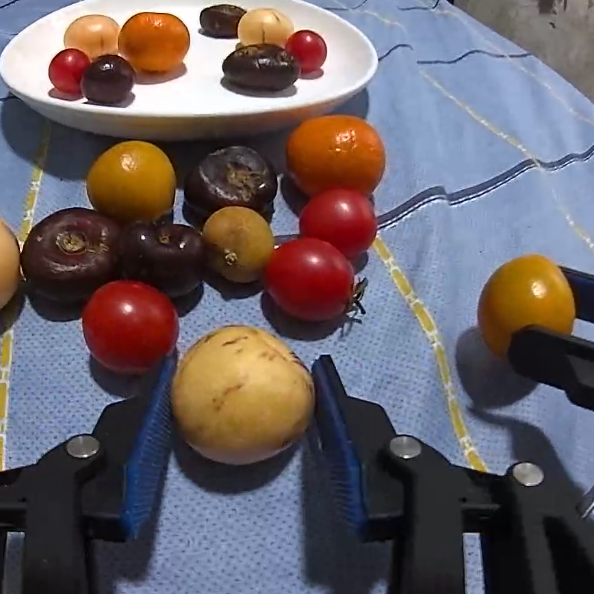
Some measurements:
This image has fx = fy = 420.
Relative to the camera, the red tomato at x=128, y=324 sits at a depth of 12.2 centimeters.
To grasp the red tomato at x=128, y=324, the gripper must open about 3.0 centimeters.
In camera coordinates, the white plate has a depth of 17.4 centimeters.
